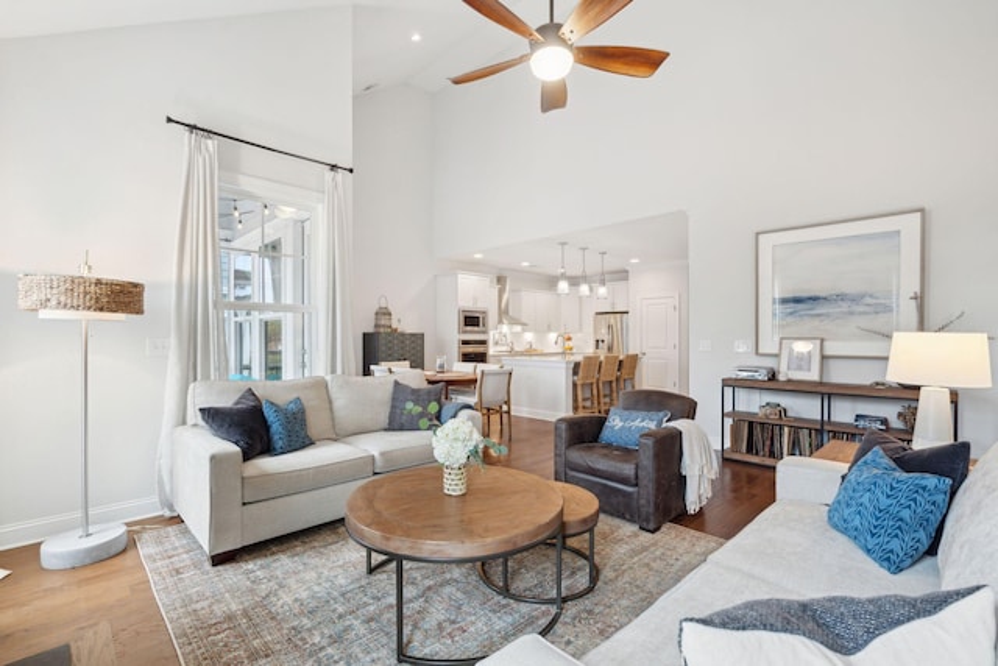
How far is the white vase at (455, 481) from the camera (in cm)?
226.6
